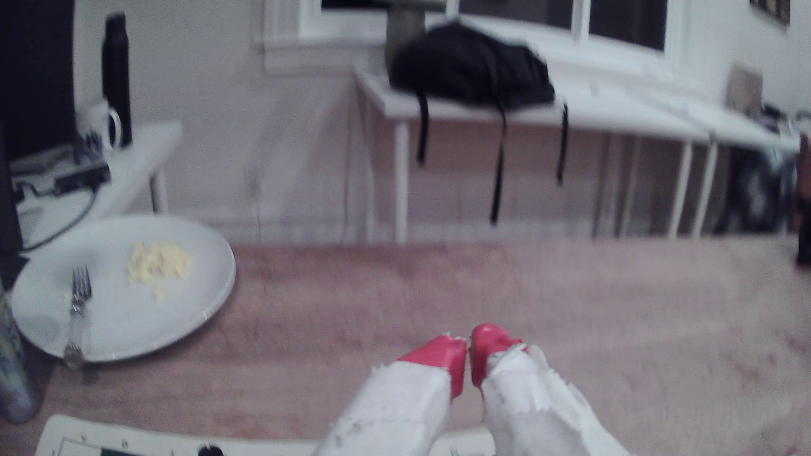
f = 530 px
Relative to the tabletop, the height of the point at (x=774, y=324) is 0 millimetres.
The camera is 255 millimetres above the tabletop.
